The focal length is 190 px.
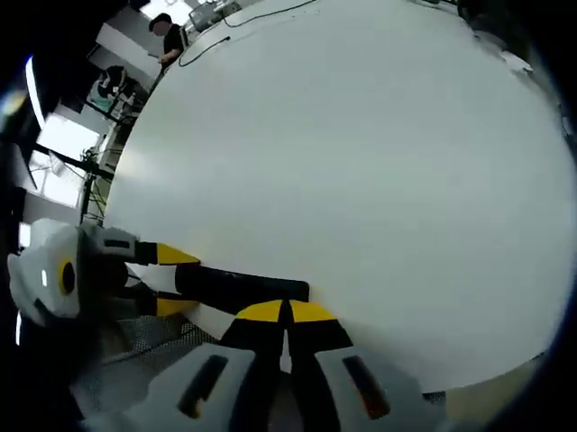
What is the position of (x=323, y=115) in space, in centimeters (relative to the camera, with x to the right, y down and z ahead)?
(3.3, -9.5, 15.9)

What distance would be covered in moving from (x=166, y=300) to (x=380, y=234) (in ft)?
0.623

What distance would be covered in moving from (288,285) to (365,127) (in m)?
0.142

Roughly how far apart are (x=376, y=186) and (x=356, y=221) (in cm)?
3.0

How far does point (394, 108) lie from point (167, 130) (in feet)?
1.285

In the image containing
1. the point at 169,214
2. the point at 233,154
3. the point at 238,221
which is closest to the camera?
the point at 238,221

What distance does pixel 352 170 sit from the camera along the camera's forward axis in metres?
0.138

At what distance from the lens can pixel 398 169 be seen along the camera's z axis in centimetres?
12.3

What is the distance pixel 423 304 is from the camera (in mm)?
97

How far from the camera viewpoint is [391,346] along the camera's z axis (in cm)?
9.8

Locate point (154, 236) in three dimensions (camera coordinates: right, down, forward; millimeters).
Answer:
(-205, 31, 241)

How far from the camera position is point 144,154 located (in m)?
0.341

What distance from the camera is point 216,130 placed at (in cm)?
22.1

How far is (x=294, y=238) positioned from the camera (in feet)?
0.483

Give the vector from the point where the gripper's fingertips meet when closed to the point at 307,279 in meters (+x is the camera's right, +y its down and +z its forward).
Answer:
(0.004, -0.008, 0.008)

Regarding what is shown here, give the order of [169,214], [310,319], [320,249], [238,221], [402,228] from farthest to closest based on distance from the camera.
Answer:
1. [169,214]
2. [238,221]
3. [320,249]
4. [402,228]
5. [310,319]

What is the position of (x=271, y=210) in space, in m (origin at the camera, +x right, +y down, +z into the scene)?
(-0.013, -0.005, 0.160)

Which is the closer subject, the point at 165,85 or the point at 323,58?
the point at 323,58

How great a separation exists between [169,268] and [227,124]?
0.198m

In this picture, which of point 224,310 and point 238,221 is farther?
point 238,221

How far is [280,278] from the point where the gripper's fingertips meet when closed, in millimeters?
25

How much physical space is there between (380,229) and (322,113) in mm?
117

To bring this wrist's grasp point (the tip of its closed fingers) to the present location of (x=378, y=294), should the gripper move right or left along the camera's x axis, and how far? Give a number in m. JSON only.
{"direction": "right", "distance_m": 0.051}

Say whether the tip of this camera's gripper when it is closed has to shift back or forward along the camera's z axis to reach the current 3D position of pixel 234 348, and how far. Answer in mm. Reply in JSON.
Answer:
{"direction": "back", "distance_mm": 72}

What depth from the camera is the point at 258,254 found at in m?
0.158

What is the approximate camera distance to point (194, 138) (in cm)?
24.2

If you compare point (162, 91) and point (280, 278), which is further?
point (162, 91)
